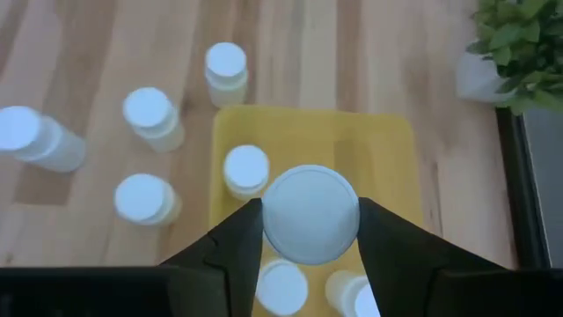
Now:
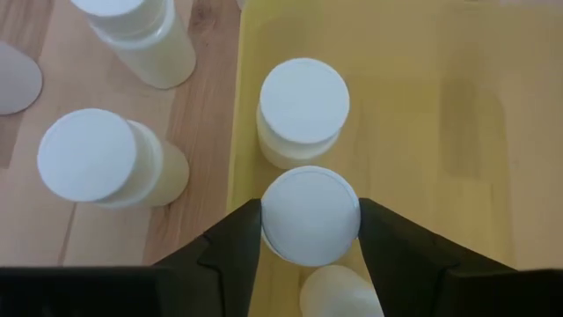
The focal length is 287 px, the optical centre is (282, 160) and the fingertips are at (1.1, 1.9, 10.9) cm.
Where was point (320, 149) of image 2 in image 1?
[257, 188]
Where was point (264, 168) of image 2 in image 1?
[228, 201]
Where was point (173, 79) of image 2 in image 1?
[171, 148]
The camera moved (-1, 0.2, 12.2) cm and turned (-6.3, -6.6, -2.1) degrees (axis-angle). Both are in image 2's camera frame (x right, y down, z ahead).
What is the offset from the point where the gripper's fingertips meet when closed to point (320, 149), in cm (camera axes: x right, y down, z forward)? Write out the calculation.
Same point in image 1: (257, 188)
Lens distortion: small
Corrected for the turn = (257, 188) rotated by (6.3, 6.6, 2.1) degrees = (290, 156)
Parallax in x = 290 - 320 = -30 px
Pixels from centre = 290 - 282 = 8 px
Depth = (focal length * move right - pixels from centre * move ahead) / parallax = (287 * (-1) - 8 * 12.2) / (-30) = (-287 - 97.6) / (-30) = -384.6 / (-30) = 12.8 cm
Right of the camera = (x - centre x) * depth / focal length = (320 - 282) * 12.8 / 287 = 1.7 cm
Down from the camera = (y - centre y) * depth / focal length = (149 - 160) * 12.8 / 287 = -0.5 cm
From the fingertips = (right, down, depth) - fingertips = (1.7, -0.5, 12.8) - (1.1, 1.9, 10.9) = (0.6, -2.4, 1.9) cm
Between the fingers? no
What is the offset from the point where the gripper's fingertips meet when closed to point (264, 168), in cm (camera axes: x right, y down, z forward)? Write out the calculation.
Same point in image 1: (228, 201)
Lens distortion: small
Corrected for the turn = (228, 201) rotated by (6.3, 6.6, 2.1) degrees = (261, 167)
Parallax in x = 261 - 264 = -3 px, too small to triangulate
Depth: about 17.8 cm
Right of the camera = (x - centre x) * depth / focal length = (264 - 282) * 17.8 / 287 = -1.1 cm
Down from the camera = (y - centre y) * depth / focal length = (168 - 160) * 17.8 / 287 = 0.5 cm
From the fingertips = (right, down, depth) - fingertips = (-1.1, 0.5, 17.8) - (1.1, 1.9, 10.9) = (-2.2, -1.4, 6.9) cm
Between the fingers? no
